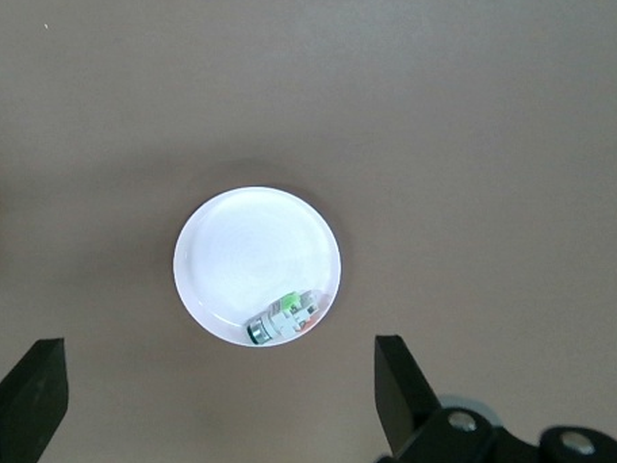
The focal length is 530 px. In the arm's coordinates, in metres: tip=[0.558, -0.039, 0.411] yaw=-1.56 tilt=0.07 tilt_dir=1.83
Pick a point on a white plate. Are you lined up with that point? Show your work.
White plate: pixel (226, 249)
Where the gripper would land: (268, 160)
Gap right in the image ≈ -0.047 m
Gap up in the image ≈ -0.101 m
Image right, in the arm's axes = (cos(yaw), sin(yaw)) = (cos(-1.56), sin(-1.56)) = (0.011, -1.000)
Image up, in the arm's axes = (-sin(yaw), cos(yaw)) = (1.000, 0.011)
Move = gap right · image right + gap up · image up = -0.047 · (0.011, -1.000) + (-0.101) · (1.000, 0.011) = (-0.102, 0.046) m
Goal = tip + move = (0.558, -0.039) + (-0.102, 0.046) = (0.456, 0.007) m
Length of the move = √((-0.102)² + 0.046²) = 0.112 m
Lined up (within 0.02 m)? 0.112 ≥ 0.02, so no
